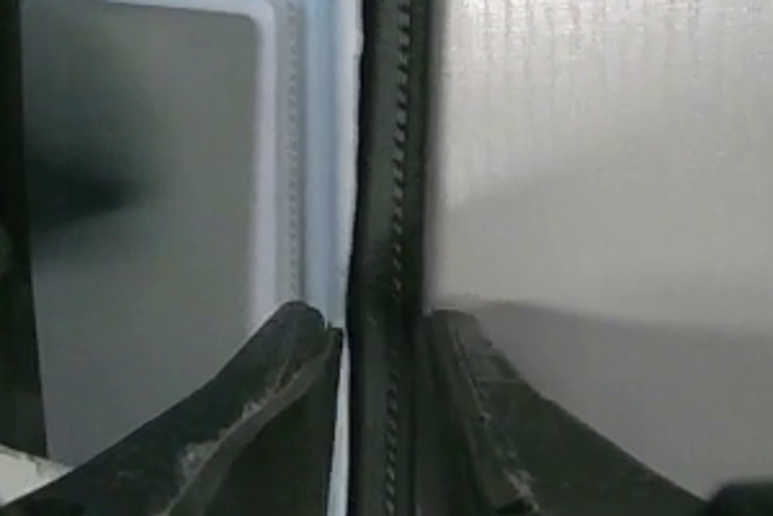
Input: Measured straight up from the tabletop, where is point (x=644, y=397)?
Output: 0.0 cm
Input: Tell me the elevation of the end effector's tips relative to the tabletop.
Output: 1.6 cm
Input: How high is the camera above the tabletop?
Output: 14.6 cm
